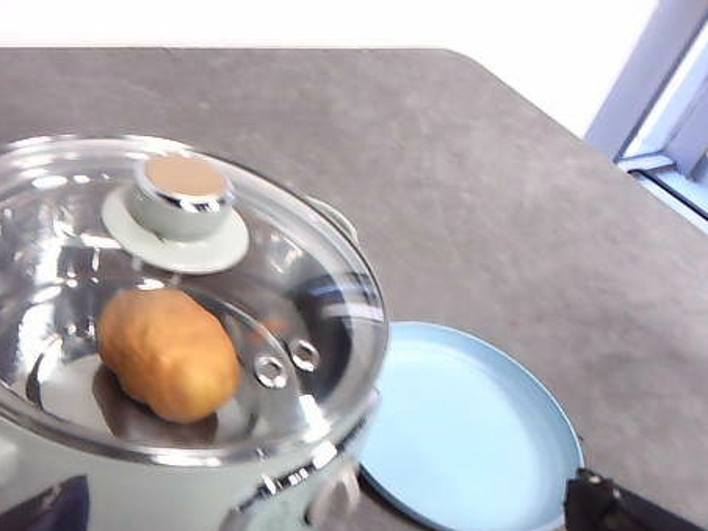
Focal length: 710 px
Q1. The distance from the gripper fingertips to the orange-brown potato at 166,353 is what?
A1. 0.259 m from the fingertips.

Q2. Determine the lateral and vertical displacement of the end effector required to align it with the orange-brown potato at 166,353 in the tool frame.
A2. It's 0.087 m to the left and 0.060 m down in the gripper's frame.

